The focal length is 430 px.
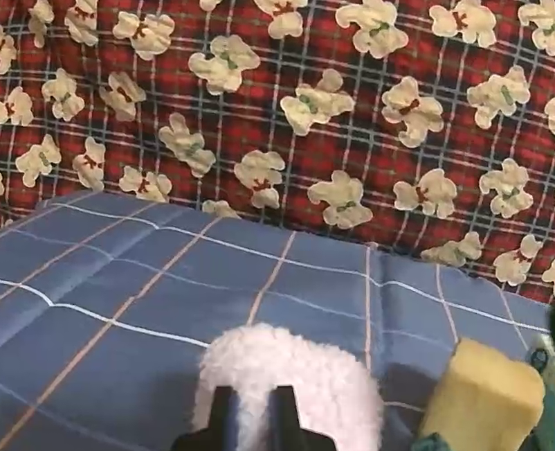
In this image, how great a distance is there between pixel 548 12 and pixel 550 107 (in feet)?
0.371

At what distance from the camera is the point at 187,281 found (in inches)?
13.52

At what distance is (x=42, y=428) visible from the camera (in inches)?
6.57

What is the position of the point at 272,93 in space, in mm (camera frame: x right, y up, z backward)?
(-4, 143, -445)

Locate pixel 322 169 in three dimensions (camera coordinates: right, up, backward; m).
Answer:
(0.050, 0.063, -0.470)

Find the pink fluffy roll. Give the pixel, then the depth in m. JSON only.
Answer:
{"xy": [308, 394], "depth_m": 0.126}

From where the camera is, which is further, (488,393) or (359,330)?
(359,330)

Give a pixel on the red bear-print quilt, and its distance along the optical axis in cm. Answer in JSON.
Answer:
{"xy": [336, 62], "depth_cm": 42.1}

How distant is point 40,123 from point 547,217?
68.3 centimetres

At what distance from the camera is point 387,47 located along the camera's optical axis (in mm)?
405

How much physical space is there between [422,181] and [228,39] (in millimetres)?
262

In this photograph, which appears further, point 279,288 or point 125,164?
point 125,164

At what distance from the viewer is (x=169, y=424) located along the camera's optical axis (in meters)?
0.194

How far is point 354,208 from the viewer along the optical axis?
483mm

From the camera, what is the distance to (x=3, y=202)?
0.550 metres

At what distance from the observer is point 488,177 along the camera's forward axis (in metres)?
0.443

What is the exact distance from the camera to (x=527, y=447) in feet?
0.723

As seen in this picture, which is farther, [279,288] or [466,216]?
[466,216]

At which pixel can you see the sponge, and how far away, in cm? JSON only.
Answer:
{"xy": [481, 415], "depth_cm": 19.7}

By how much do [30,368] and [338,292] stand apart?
26.3 cm
